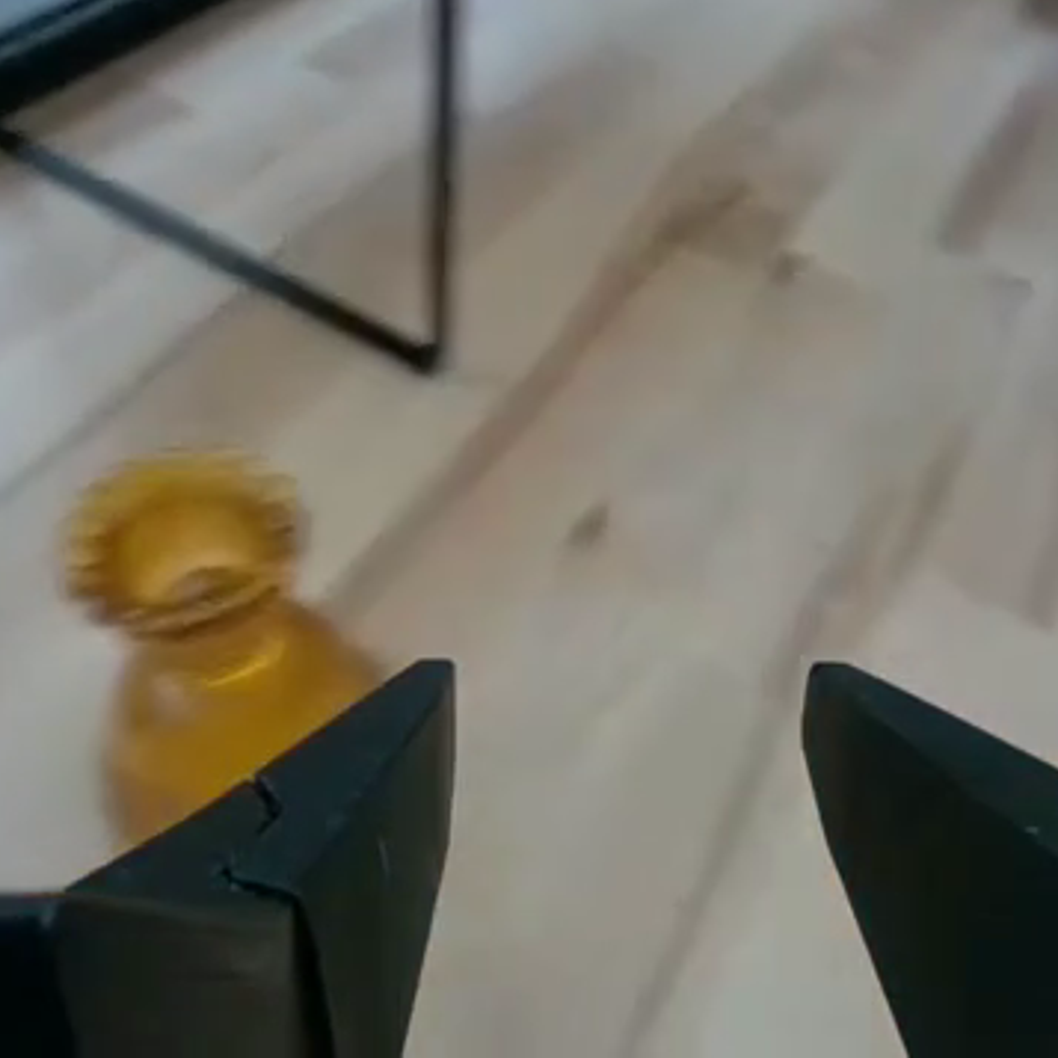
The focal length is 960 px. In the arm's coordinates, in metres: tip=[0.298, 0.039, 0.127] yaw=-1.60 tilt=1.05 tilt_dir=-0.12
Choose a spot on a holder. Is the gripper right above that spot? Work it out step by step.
Holder: at (200, 626)
Spot straight below the gripper: (502, 993)
Gap right in the picture ~ -0.061 m
Gap up in the picture ~ 0.033 m
Picture right, in the arm's axes = (cos(yaw), sin(yaw)) = (cos(-1.60), sin(-1.60)) = (-0.029, -1.000)
Picture up, in the arm's axes = (-sin(yaw), cos(yaw)) = (1.000, -0.029)
Move = gap right * picture right + gap up * picture up = -0.061 * (-0.029, -1.000) + 0.033 * (1.000, -0.029) = (0.035, 0.060) m
Target = tip + move = (0.298, 0.039) + (0.035, 0.060) = (0.333, 0.099) m
Distance to move = sqrt(0.035**2 + 0.060**2) = 0.069 m
Lined up (within 0.02 m)? 0.069 >= 0.02, so no
